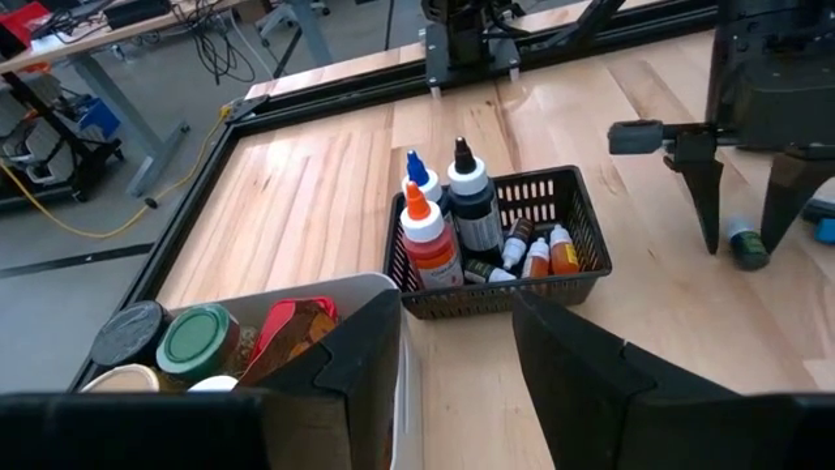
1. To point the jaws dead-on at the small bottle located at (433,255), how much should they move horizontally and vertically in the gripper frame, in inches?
left: 0.1 inches and down: 2.1 inches
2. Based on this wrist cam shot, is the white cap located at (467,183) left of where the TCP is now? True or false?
false
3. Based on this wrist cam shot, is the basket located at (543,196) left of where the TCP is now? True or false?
false
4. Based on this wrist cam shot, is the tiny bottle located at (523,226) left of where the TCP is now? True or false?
false
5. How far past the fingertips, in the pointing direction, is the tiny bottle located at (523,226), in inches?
9.4 inches
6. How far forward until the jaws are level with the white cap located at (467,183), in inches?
7.7 inches
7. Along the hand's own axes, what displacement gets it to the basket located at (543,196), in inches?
right: 3.6 inches, down: 1.2 inches and forward: 9.7 inches
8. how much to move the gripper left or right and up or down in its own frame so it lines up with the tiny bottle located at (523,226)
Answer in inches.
right: 2.9 inches and down: 2.2 inches
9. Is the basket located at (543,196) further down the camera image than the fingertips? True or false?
false
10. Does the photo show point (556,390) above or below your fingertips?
below
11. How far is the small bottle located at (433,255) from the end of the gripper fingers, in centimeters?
18.0 centimeters
